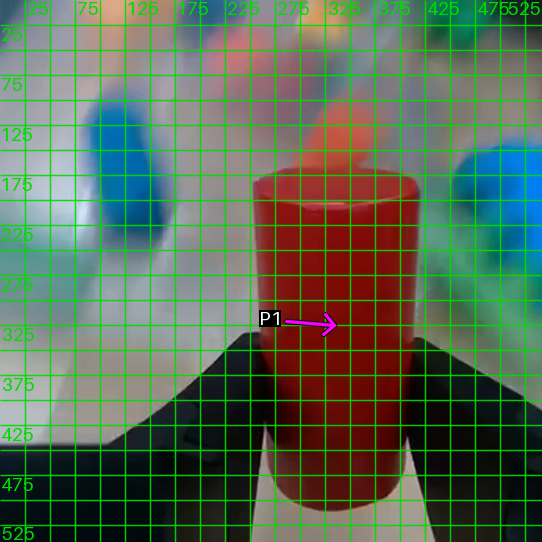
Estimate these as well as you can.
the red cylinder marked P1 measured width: 27 mm
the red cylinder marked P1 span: 63 mm
